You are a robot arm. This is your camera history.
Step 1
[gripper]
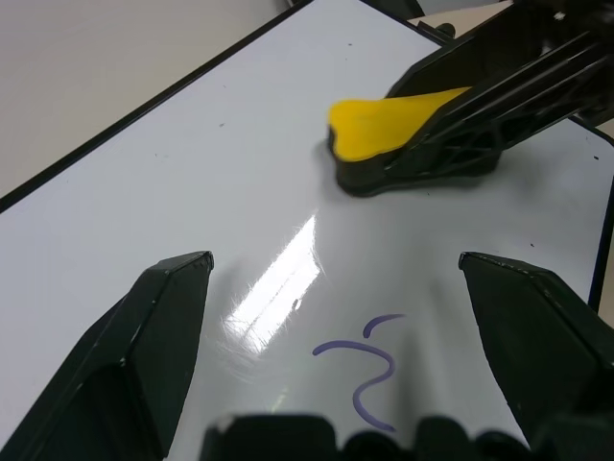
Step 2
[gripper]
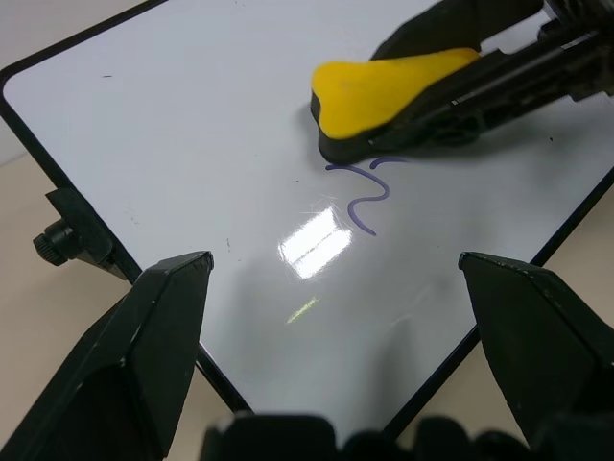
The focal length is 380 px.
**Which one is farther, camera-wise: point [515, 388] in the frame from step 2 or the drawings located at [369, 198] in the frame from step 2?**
The drawings located at [369, 198] in the frame from step 2 is farther.

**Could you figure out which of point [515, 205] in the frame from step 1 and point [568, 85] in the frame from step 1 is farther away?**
Looks like point [515, 205] in the frame from step 1.

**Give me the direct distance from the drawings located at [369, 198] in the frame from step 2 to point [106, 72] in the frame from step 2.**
About 12.4 cm apart.

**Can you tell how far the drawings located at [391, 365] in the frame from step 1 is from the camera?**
The camera is 12.3 cm from the drawings located at [391, 365] in the frame from step 1.

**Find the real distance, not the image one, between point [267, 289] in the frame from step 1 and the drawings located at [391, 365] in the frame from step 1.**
It's about 4.8 cm.

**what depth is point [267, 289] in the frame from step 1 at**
13.0 cm.

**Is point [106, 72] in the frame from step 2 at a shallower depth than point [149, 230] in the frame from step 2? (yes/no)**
no

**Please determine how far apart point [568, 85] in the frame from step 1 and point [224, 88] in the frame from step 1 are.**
roughly 13.2 cm

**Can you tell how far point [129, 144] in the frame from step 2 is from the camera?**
The depth is 14.8 cm.

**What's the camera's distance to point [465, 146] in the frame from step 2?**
Maybe 16.2 cm.

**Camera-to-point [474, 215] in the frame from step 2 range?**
Roughly 15.1 cm.

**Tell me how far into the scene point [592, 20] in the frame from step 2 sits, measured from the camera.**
It's roughly 11.2 cm from the lens.

